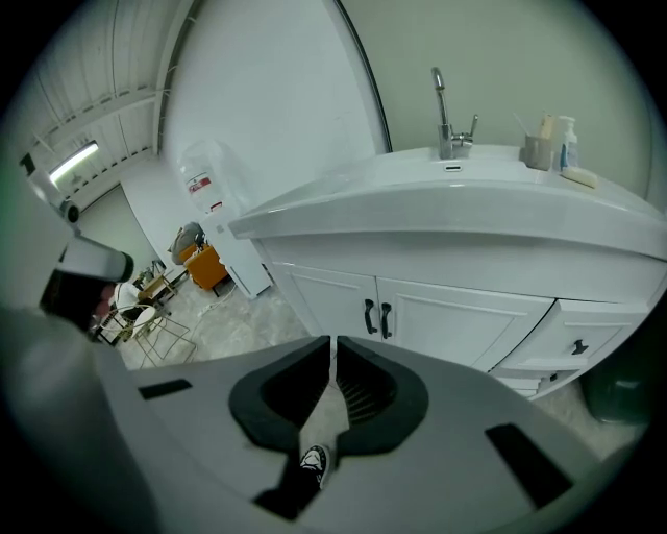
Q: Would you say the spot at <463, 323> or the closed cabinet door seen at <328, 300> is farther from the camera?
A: The closed cabinet door seen at <328, 300>.
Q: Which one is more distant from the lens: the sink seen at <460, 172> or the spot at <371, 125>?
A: The spot at <371, 125>.
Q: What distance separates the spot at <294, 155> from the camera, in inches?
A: 28.0 inches.
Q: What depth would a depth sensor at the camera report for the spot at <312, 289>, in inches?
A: 16.0 inches.
